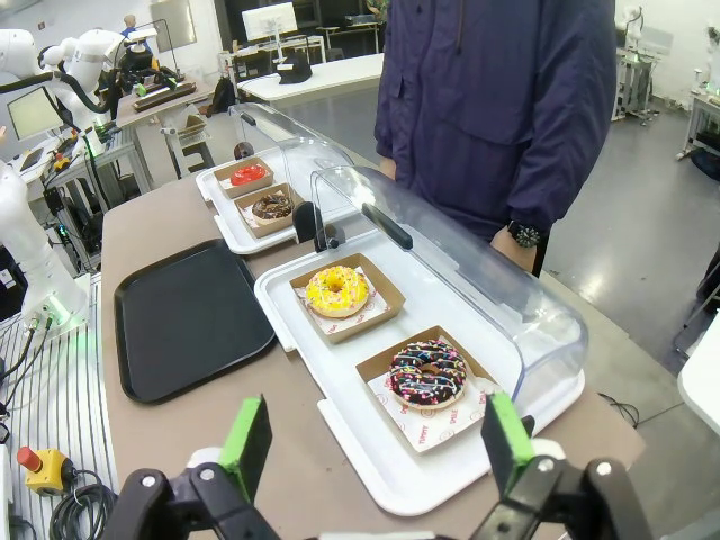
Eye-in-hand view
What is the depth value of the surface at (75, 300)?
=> 735 mm
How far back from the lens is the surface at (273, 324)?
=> 570 mm
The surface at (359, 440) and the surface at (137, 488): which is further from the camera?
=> the surface at (359, 440)
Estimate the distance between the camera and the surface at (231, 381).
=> 531 mm
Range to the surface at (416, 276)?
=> 625 mm
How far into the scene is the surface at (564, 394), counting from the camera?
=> 424 mm
